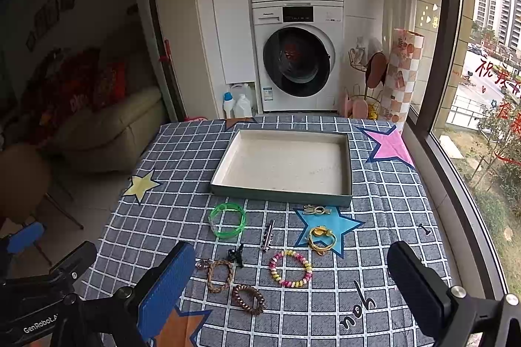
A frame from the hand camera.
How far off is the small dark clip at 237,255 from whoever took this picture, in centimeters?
It's 36.3 cm away.
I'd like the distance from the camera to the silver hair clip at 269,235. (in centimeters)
The camera is 39.8 cm from the silver hair clip at 269,235.
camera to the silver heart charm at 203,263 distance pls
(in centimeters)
The camera is 36.3 cm from the silver heart charm at 203,263.
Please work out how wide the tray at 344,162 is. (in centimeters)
Around 30.2 cm, I'd say.
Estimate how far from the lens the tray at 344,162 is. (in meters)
0.525 m from the camera.
